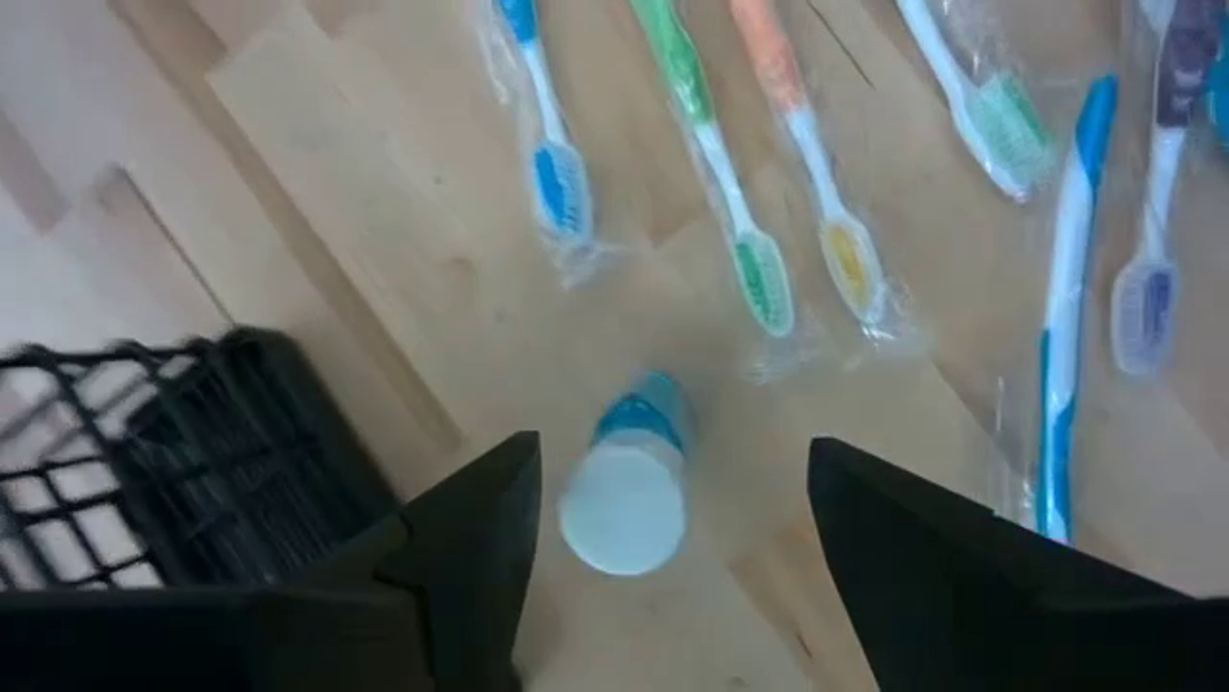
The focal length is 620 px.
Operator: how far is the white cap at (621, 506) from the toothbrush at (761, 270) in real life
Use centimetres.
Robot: approximately 10.9 cm
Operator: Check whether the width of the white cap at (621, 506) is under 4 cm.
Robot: yes
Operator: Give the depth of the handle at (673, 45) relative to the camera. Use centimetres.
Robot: approximately 18.9 cm
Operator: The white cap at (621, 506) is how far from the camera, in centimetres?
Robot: approximately 10.5 cm
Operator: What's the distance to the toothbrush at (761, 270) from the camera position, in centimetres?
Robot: approximately 19.1 cm
